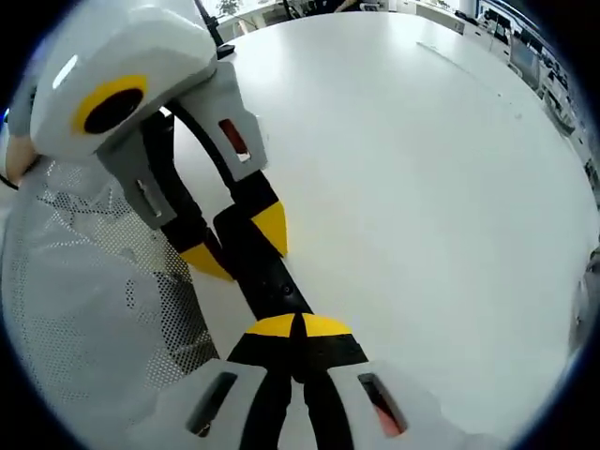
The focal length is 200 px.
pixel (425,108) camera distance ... 0.177 meters
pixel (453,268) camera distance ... 0.120 meters
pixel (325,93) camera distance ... 0.212 meters
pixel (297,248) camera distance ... 0.153 meters
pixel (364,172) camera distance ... 0.164 meters
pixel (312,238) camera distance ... 0.154 meters
